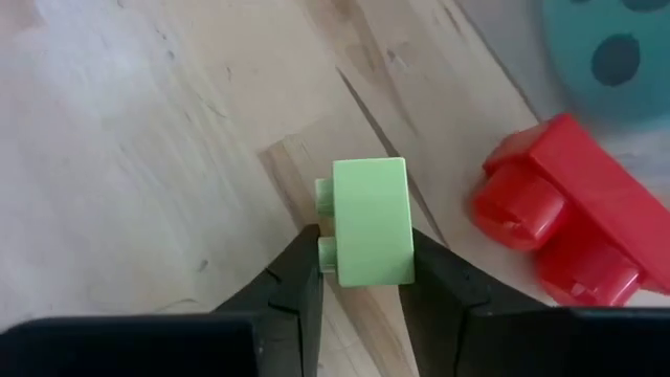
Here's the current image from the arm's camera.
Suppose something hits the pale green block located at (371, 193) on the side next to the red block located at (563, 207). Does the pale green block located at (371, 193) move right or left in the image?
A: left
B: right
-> A
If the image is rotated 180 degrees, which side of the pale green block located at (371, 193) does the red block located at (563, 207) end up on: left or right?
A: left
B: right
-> A
